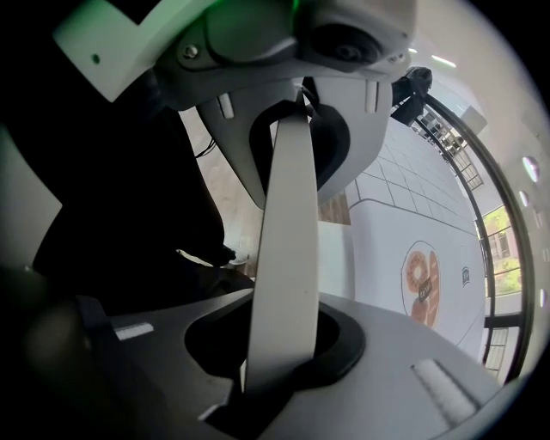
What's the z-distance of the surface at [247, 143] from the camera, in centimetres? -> About 6.3 centimetres
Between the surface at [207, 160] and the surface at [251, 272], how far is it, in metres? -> About 1.109 metres
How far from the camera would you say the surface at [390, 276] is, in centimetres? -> About 11.7 centimetres
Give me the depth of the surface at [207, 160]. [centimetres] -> About 111.4 centimetres
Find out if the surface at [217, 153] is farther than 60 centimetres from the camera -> Yes
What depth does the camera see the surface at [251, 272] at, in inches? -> About 31.3 inches
